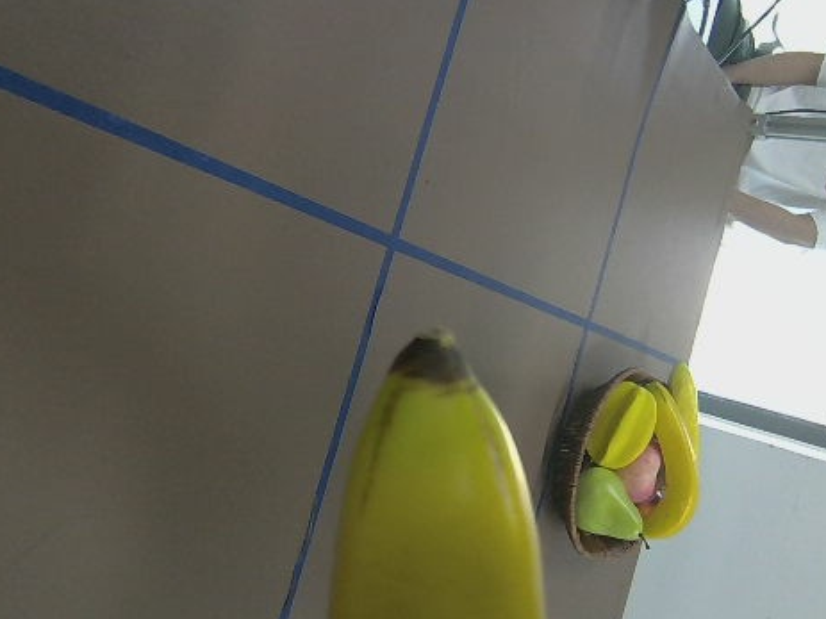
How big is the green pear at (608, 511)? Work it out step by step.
Physical size: about 7.3 cm
Edges: (604, 534), (616, 472)
Size in pixels = sqrt((616 - 604)^2 + (534 - 472)^2) = 63 px
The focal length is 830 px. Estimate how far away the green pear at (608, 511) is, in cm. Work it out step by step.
Depth = focal length * physical size / size in pixels = 830 * 7.3 / 63 = 96.2 cm
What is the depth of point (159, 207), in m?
0.476
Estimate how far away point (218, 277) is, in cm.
51.8
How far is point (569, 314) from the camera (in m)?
0.911
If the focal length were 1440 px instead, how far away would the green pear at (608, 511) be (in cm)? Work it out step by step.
Depth = focal length * physical size / size in pixels = 1440 * 7.3 / 63 = 166.9 cm
